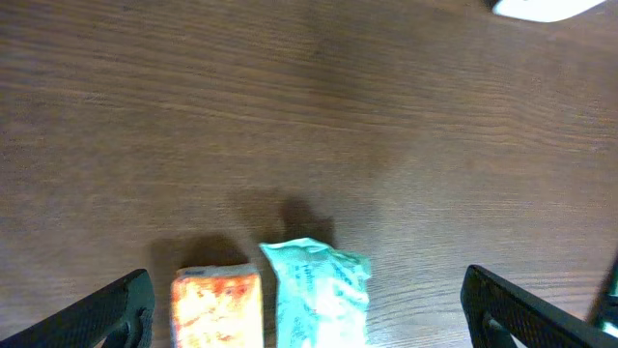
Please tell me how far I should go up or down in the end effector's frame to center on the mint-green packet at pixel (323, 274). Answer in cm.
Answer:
6.8 down
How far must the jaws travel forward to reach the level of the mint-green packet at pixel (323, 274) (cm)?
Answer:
7.6
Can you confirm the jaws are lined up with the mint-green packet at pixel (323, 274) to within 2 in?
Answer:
No.
